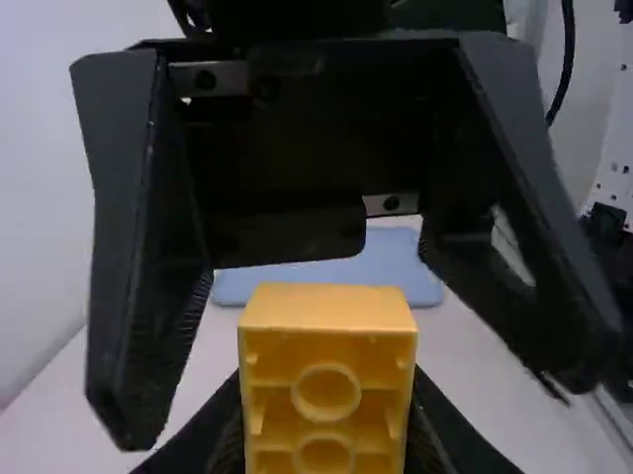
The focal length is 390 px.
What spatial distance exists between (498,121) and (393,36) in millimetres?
41

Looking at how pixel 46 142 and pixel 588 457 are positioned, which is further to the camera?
pixel 46 142

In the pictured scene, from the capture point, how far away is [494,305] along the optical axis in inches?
3.38

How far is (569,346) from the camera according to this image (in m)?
0.062

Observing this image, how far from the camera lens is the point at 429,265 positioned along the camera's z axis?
12.4 centimetres

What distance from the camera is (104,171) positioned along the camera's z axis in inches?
2.67

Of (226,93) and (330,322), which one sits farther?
(226,93)

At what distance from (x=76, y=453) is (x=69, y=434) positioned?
0.100 feet

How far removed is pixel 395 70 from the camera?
0.102m

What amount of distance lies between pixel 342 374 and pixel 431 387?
1.8cm

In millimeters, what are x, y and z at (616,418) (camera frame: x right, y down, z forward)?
(307, 187, 404)

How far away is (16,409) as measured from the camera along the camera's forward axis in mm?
453

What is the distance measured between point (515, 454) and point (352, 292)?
0.400m

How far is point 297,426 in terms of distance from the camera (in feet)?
0.252

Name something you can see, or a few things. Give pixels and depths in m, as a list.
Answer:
- yellow block (327, 321): 0.075 m

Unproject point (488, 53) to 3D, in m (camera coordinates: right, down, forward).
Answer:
(0.039, -0.045, 0.092)

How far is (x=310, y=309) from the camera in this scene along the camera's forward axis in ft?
0.263

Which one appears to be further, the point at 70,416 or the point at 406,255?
the point at 406,255
